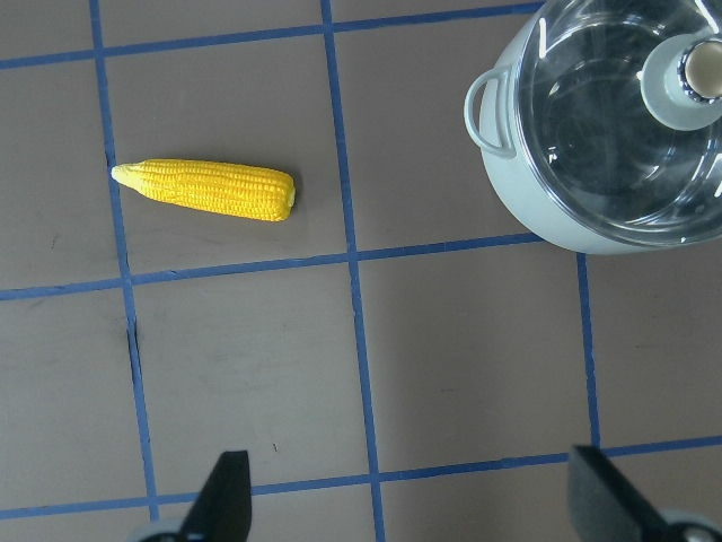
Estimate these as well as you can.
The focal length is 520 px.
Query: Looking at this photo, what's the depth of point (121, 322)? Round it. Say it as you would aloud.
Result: fifty-five centimetres
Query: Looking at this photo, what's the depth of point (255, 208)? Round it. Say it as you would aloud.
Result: fifty centimetres
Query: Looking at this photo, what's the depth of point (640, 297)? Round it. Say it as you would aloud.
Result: fifty-five centimetres
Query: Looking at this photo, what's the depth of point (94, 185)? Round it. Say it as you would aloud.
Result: fifty-four centimetres
